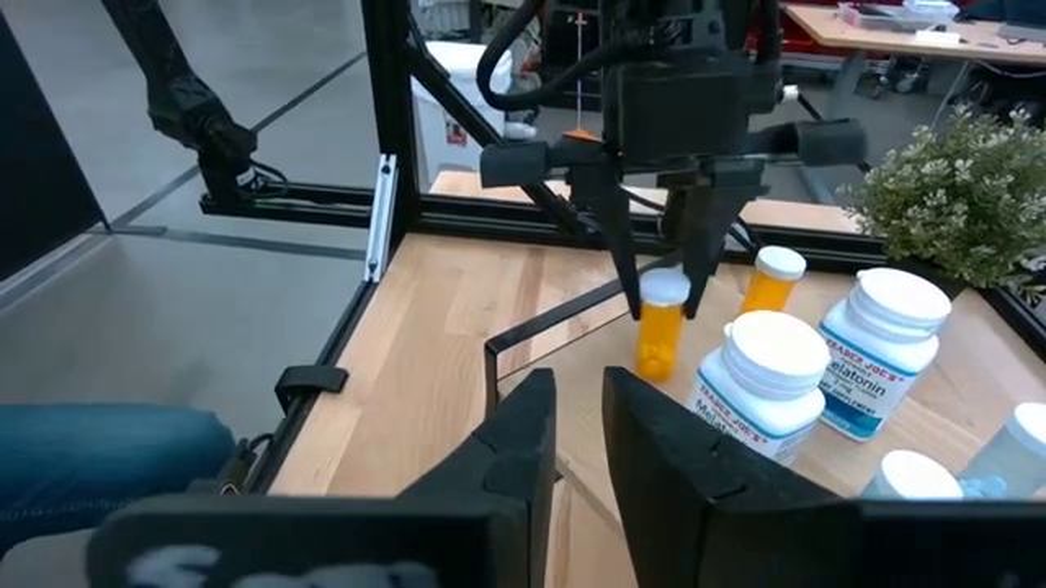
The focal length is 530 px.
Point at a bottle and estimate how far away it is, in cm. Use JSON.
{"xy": [880, 325], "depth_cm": 24.5}
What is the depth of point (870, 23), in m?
2.226
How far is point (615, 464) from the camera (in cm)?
9.3
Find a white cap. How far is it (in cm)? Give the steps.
Position in the image: (778, 262)
Edges: (757, 258), (804, 267)
Size in the image = sqrt((804 - 757)**2 + (267 - 258)**2) = 48 px
Real size ~ 2.6 cm
Distance = focal length * real size / size in the image = 530 * 2.6 / 48 = 28.7 cm
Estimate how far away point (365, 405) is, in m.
0.466
